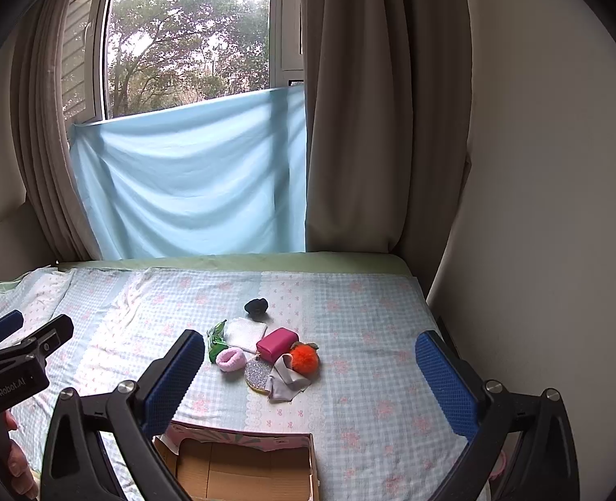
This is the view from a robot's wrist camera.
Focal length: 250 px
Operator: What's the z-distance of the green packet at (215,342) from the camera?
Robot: 23.5 inches
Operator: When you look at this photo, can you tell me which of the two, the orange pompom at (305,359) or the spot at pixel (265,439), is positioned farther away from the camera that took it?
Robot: the orange pompom at (305,359)
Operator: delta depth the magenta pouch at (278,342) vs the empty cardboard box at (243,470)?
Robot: 9.2 inches
